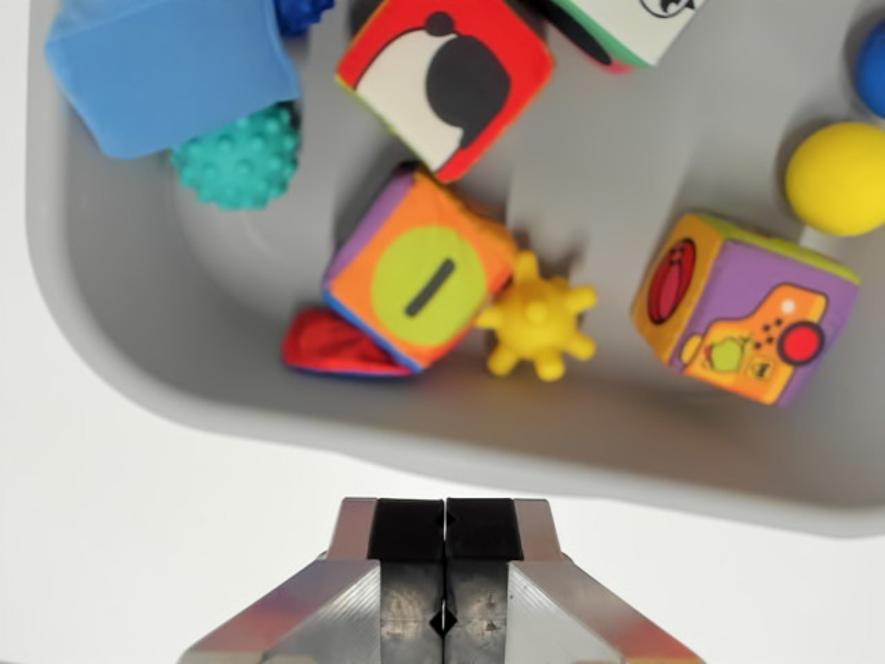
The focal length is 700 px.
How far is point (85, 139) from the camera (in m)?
0.334
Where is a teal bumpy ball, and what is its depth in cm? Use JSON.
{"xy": [244, 157], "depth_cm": 36.2}
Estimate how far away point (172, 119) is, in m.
0.327
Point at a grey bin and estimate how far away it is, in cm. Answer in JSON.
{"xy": [166, 374], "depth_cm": 35.7}
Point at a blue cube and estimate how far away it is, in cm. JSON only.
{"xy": [174, 67], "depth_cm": 31.0}
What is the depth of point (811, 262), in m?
0.358
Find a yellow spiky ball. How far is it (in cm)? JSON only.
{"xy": [537, 320], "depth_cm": 38.2}
